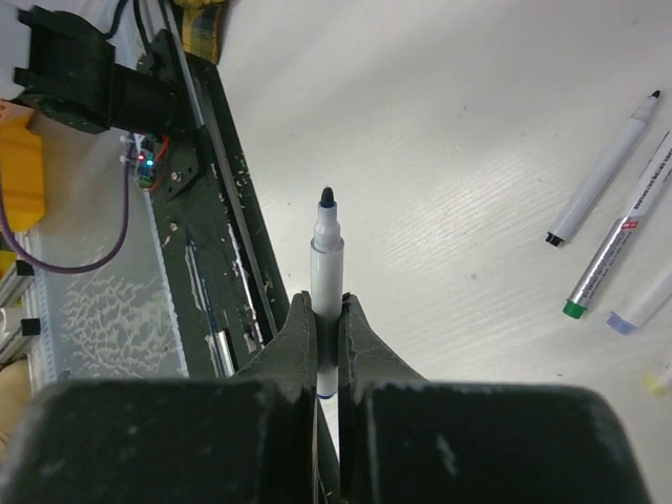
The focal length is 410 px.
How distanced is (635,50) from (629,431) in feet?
0.62

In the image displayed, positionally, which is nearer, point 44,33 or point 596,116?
point 596,116

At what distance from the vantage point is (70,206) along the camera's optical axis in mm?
620

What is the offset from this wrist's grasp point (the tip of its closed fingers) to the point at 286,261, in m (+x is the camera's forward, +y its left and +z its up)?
(0.196, 0.040, 0.010)

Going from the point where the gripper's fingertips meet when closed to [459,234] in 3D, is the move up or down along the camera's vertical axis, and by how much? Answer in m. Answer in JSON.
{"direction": "up", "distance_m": 0.028}

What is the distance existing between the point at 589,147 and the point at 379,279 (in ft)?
0.49

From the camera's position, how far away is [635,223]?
0.639 feet

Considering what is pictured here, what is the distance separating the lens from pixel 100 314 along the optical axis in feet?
1.78

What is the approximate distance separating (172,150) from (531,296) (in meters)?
0.38

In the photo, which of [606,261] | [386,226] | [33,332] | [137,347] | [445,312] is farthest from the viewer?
[33,332]

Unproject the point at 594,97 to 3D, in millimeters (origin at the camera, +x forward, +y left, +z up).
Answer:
(214, -136, 82)

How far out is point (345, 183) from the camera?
31.1 cm

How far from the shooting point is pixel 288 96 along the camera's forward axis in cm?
35.3

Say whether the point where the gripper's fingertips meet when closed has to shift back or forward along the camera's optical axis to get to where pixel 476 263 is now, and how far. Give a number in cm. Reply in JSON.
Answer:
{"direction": "forward", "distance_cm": 9.9}

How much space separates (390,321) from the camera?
283 millimetres

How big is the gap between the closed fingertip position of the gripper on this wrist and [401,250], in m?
0.14

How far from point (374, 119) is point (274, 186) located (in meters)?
0.11

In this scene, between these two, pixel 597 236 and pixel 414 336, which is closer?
pixel 597 236

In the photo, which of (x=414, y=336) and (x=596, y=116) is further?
(x=414, y=336)

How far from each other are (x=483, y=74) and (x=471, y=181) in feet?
0.22

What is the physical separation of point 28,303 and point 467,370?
781 millimetres

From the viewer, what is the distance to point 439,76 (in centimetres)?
26.8

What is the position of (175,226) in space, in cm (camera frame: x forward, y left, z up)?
(43.4, 17.0, 2.9)

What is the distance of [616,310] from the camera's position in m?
0.20

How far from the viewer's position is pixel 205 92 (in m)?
0.43

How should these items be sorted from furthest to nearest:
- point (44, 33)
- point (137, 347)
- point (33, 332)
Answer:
point (33, 332), point (137, 347), point (44, 33)

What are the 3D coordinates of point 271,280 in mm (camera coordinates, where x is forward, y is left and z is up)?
(362, 57, -24)
